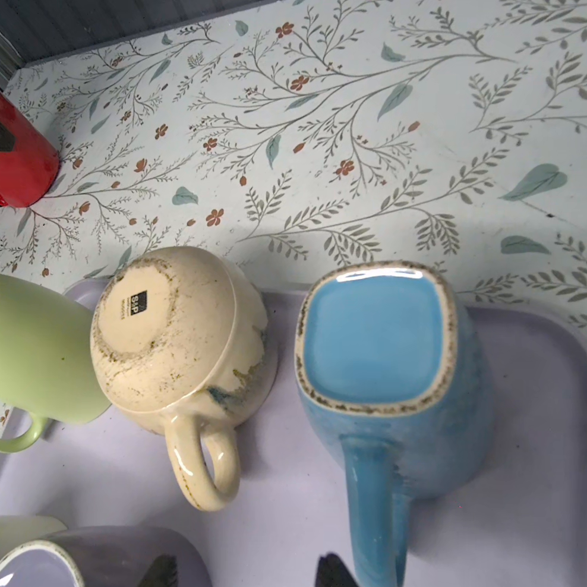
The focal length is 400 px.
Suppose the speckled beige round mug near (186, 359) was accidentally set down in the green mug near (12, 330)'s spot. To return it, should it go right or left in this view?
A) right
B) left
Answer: A
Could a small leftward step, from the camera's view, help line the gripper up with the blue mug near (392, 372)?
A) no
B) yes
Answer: A
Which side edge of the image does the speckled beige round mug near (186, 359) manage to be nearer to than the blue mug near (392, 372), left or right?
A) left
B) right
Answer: A
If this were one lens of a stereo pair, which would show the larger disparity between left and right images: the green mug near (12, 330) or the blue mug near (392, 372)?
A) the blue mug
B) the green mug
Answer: A
